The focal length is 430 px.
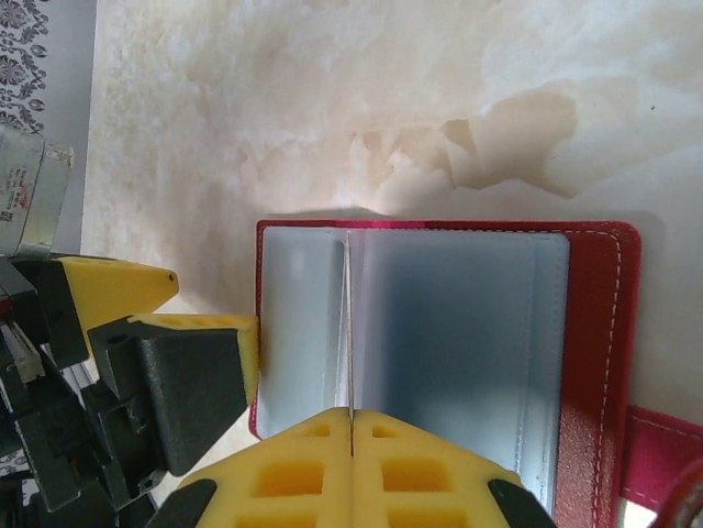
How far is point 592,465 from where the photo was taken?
0.097 m

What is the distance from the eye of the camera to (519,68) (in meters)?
0.117

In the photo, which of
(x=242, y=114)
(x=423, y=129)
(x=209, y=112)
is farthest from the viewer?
(x=209, y=112)

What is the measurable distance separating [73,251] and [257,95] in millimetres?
460

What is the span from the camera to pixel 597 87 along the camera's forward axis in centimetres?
10.3

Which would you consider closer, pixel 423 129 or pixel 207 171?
pixel 423 129

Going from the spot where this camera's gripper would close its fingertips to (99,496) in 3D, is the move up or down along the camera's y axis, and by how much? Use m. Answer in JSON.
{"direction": "down", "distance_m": 0.145}

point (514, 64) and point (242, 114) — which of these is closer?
point (514, 64)

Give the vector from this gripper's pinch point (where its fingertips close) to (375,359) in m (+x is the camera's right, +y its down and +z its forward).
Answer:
(0.007, -0.006, 0.048)

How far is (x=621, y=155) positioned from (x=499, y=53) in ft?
0.151

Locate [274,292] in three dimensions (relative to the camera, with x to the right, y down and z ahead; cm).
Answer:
(-3.3, 1.0, 18.3)

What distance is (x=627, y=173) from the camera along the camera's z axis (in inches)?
3.86

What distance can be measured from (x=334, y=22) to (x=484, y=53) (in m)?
0.076

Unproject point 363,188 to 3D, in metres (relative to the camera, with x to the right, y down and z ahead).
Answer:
(0.004, -0.030, 0.161)

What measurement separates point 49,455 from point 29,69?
20.55 inches

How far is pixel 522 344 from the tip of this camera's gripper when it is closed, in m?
0.046

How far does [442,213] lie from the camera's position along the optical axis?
0.443ft

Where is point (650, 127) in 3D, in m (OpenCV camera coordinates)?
(0.066, -0.031, 0.095)

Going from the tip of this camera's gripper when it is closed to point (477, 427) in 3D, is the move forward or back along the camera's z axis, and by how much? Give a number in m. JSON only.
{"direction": "forward", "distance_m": 0.021}

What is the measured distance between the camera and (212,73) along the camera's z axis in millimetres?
254

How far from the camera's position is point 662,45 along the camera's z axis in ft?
0.306

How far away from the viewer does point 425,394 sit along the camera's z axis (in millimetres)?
127

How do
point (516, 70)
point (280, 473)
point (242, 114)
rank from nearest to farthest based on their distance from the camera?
point (280, 473), point (516, 70), point (242, 114)

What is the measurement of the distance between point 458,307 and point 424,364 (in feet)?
0.069

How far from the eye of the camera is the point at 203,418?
163mm

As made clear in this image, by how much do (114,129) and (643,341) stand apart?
452 mm

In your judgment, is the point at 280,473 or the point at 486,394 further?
the point at 486,394
